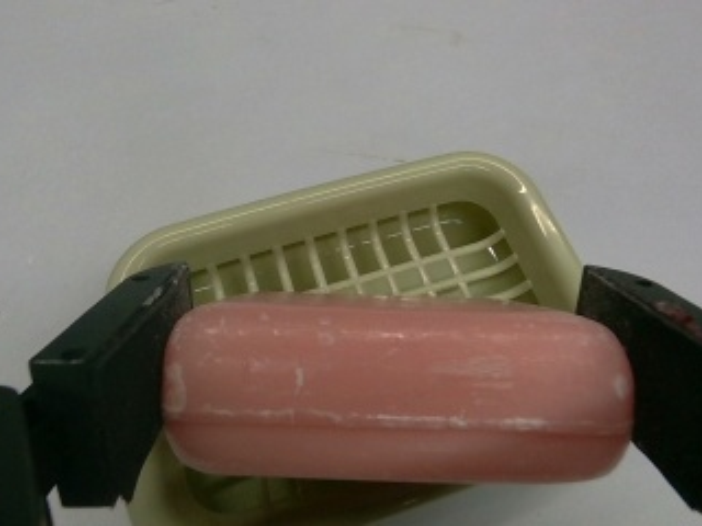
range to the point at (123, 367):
67 mm
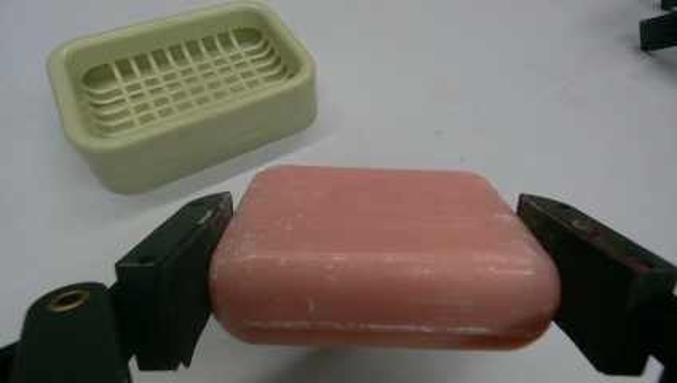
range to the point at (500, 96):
230 mm
